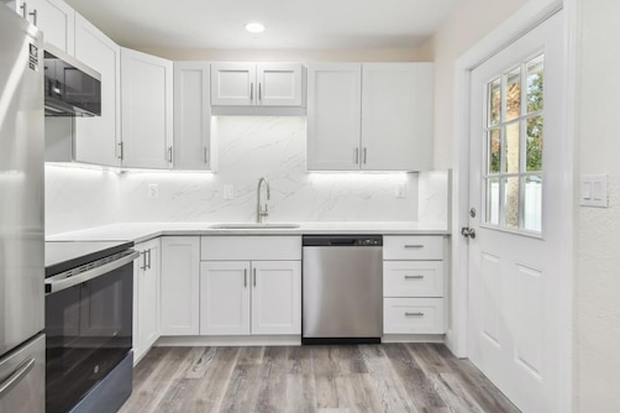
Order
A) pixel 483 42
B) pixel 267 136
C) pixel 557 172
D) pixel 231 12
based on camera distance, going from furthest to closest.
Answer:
pixel 267 136
pixel 231 12
pixel 483 42
pixel 557 172

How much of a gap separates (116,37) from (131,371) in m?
2.58

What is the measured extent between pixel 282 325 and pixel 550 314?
1750mm

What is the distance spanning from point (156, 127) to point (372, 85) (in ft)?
5.83

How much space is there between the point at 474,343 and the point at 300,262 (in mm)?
1278

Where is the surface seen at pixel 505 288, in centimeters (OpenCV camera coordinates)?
(109, 45, 222)

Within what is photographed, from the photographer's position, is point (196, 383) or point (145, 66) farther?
point (145, 66)

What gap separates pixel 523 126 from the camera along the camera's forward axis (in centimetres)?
202

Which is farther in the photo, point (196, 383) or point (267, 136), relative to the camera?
point (267, 136)

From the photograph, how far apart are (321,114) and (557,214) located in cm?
194

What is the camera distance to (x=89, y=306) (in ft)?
5.58

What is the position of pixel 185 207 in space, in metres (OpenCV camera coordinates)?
(-1.12, 0.00, 3.47)

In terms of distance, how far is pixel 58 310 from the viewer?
147cm

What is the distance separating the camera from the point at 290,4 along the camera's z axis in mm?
2563

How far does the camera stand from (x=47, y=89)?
4.98ft

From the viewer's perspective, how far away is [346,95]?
3.19 metres

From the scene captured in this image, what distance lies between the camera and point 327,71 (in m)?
3.17

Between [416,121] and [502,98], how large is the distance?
3.29 feet

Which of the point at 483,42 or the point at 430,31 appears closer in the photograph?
the point at 483,42

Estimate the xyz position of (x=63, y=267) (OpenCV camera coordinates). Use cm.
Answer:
(-94, 23, 147)

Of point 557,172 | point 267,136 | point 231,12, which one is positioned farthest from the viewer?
point 267,136

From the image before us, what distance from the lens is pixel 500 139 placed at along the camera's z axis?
2247mm

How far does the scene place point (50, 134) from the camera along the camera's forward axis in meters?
2.18
